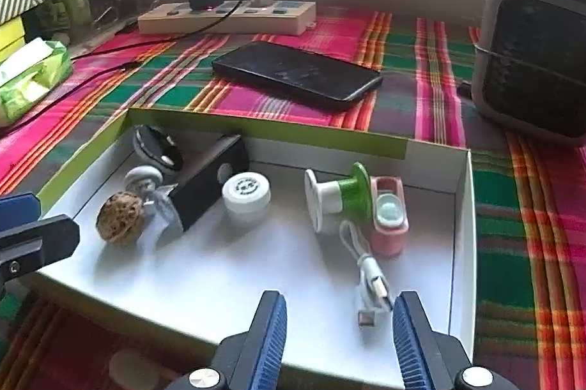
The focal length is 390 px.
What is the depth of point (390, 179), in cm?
22.0
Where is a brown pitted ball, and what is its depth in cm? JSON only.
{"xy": [120, 219], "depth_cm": 19.1}
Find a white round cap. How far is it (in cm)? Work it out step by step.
Location: (246, 198)
Edge pixels: (224, 206), (270, 190)
Apparent size = sqrt((270 - 224)**2 + (206 - 190)**2) = 49 px
True size ~ 2.7 cm
Distance = focal length * true size / apparent size = 390 * 2.7 / 49 = 21.5 cm
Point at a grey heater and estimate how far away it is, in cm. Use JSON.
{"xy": [550, 54], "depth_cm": 24.3}
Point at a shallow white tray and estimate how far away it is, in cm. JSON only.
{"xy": [243, 287], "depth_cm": 19.1}
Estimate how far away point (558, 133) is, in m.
0.273
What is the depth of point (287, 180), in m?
0.247
